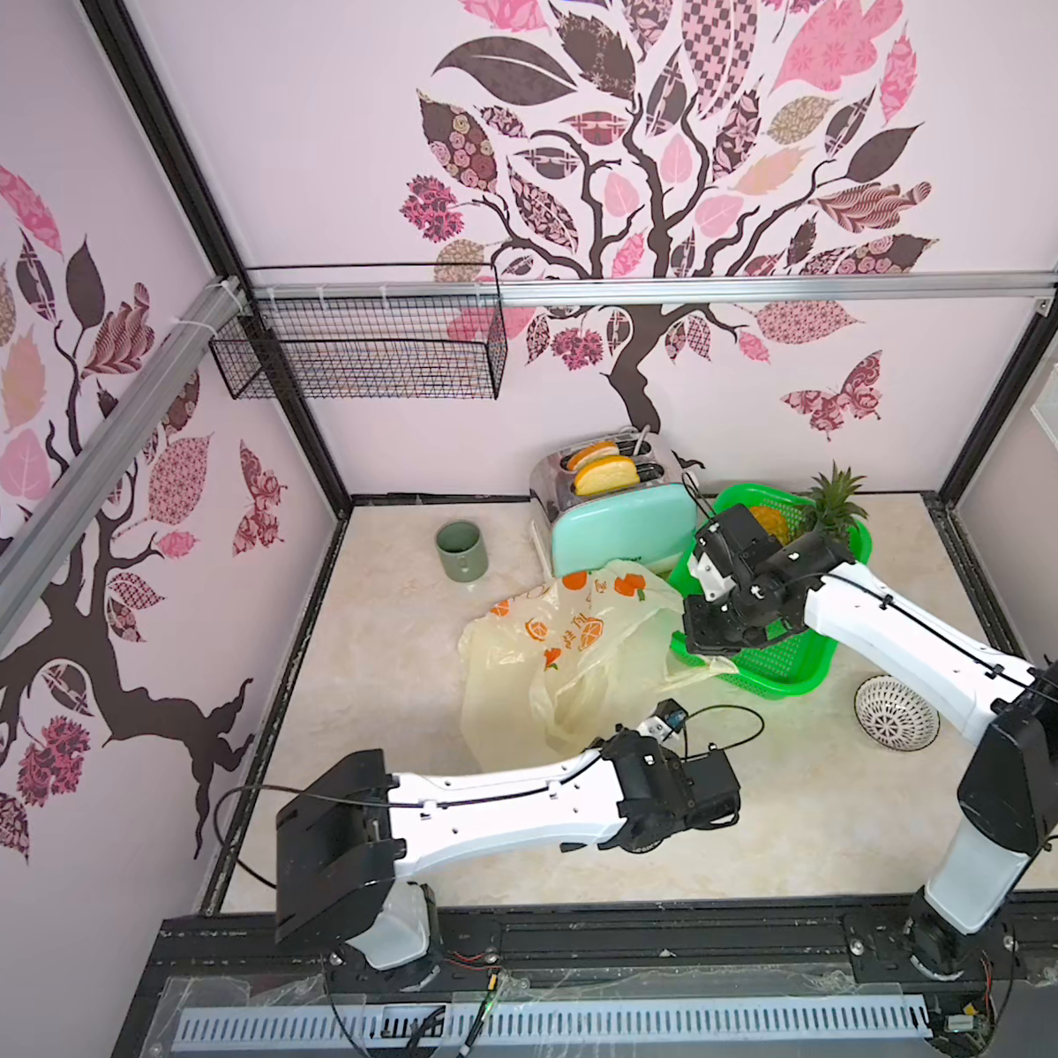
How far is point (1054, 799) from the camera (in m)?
0.480
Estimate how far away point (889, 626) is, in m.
0.535
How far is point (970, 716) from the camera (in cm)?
48.3
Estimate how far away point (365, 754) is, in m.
0.450
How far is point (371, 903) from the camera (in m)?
0.420
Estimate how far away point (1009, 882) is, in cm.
57.2
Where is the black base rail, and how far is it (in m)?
(602, 952), 0.763 m
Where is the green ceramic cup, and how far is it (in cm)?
(460, 544), 108.0 cm
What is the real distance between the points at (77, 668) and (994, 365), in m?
1.345
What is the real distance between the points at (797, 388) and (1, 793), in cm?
114.3
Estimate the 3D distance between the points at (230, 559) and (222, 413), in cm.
21.9
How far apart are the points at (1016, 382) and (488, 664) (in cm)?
96.1
